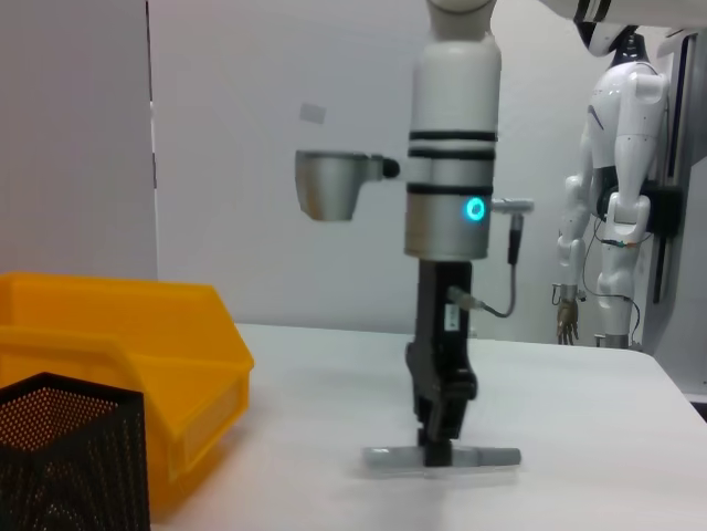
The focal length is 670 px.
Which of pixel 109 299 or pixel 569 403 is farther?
pixel 569 403

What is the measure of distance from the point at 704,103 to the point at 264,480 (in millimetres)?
1797

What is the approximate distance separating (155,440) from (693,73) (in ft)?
6.109

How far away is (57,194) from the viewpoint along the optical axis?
2.115ft

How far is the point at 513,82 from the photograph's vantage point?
7.970ft

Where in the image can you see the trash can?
(123, 344)

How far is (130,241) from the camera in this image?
0.790 metres

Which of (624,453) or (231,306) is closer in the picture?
(624,453)

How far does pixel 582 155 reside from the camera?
2.214 metres

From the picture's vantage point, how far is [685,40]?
182.4 centimetres

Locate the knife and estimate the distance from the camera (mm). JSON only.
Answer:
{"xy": [492, 456], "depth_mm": 490}

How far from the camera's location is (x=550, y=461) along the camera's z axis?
51.5 centimetres

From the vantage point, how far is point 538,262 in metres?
2.574

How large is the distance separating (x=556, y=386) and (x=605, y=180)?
1553mm

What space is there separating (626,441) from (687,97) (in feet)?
5.193

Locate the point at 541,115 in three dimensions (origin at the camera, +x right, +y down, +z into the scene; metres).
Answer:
(0.705, -0.549, 2.439)

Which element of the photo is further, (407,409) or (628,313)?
(628,313)

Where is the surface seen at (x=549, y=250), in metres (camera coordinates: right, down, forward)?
(0.771, -0.066, 2.558)

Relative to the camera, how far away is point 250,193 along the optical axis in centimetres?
83.4
